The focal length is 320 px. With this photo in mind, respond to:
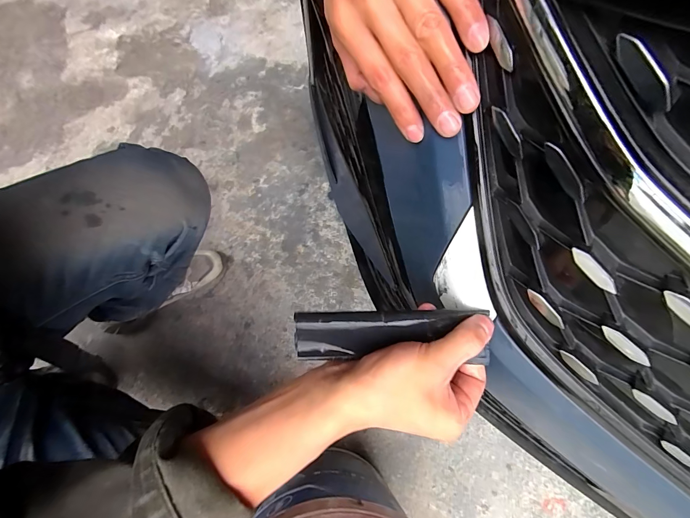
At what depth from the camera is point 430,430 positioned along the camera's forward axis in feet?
0.699

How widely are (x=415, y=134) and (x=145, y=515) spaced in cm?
29.5

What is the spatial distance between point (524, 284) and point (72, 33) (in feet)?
3.987

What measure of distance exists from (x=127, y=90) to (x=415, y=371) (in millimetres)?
1005

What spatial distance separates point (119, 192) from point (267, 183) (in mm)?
513

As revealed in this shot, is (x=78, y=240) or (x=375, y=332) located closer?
(x=375, y=332)

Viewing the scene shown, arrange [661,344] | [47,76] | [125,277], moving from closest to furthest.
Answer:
1. [661,344]
2. [125,277]
3. [47,76]

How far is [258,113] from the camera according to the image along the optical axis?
0.856m

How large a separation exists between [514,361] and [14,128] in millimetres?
1125

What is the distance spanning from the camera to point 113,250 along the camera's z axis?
1.073 ft

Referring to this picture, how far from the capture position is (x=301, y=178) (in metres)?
0.811

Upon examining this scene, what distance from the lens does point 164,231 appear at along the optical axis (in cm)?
32.6

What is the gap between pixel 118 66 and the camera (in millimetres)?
849

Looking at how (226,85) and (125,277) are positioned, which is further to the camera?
(226,85)

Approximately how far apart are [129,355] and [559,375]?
74.0 centimetres

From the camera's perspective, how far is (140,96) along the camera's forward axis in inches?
32.74

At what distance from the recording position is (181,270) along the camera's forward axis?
21.12 inches

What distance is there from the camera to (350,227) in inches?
19.08

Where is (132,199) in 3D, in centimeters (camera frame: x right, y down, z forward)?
(-20.2, -5.6, 30.6)

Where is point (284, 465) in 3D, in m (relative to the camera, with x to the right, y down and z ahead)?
(-0.039, 0.132, 0.206)

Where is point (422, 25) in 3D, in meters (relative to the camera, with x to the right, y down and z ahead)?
(0.044, -0.131, 0.181)

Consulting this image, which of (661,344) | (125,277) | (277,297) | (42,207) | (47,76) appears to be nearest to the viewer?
(661,344)

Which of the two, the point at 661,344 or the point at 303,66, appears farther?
the point at 303,66
